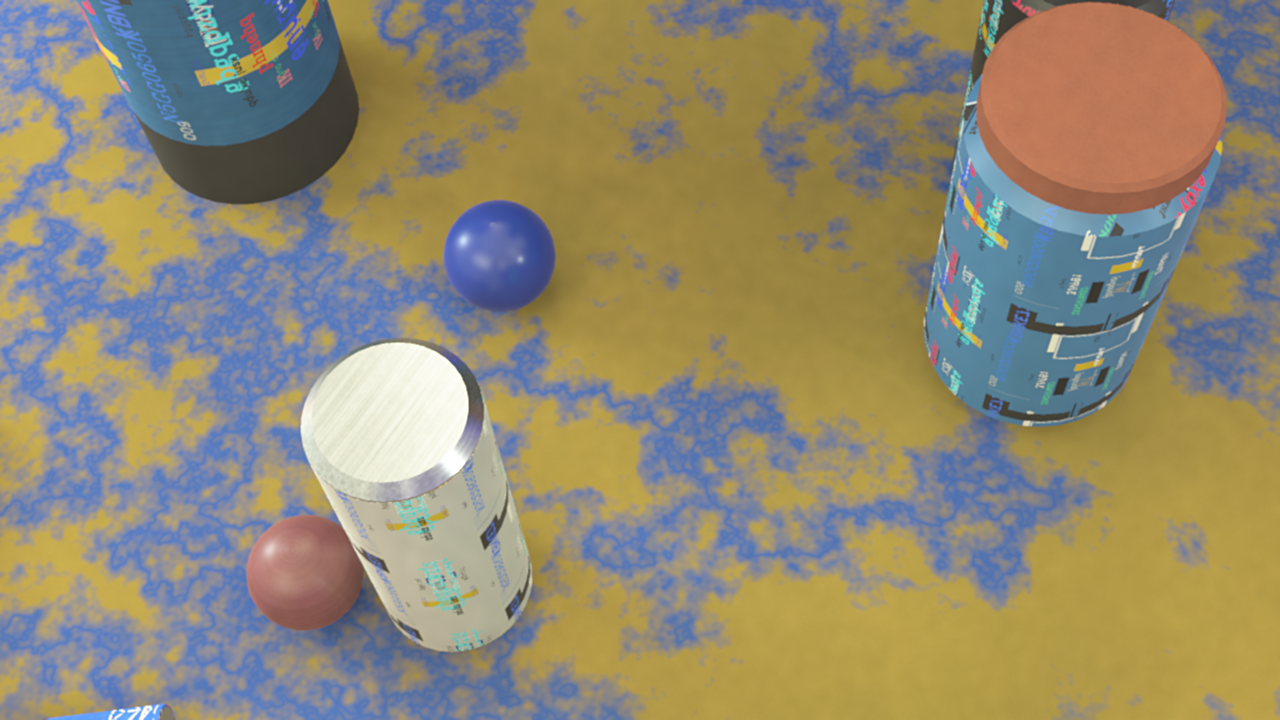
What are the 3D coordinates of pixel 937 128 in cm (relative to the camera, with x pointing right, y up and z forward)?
(12.2, 9.5, 67.0)

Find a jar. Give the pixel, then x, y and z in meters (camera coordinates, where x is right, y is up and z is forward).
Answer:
(1069, 208), at (0.127, 0.045, 0.482)

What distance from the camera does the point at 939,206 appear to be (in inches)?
25.61

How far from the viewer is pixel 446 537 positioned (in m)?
0.48

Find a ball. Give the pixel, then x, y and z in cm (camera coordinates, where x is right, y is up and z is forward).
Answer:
(304, 573), at (-11.2, -7.2, 54.6)

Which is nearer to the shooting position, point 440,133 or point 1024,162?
point 1024,162

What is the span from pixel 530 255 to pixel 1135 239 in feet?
0.73

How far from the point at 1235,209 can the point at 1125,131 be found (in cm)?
18.7

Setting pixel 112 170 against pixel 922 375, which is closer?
pixel 922 375

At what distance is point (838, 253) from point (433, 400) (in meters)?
0.23

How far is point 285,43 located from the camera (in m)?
0.61

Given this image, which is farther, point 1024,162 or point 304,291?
point 304,291

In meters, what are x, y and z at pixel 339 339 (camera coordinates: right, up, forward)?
(-0.117, 0.008, 0.635)

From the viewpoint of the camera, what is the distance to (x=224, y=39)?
586 millimetres

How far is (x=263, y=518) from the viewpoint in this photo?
1.964 feet

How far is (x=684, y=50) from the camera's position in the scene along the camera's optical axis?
69.7 centimetres

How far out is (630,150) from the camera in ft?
2.21

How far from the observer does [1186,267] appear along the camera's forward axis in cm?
63.1
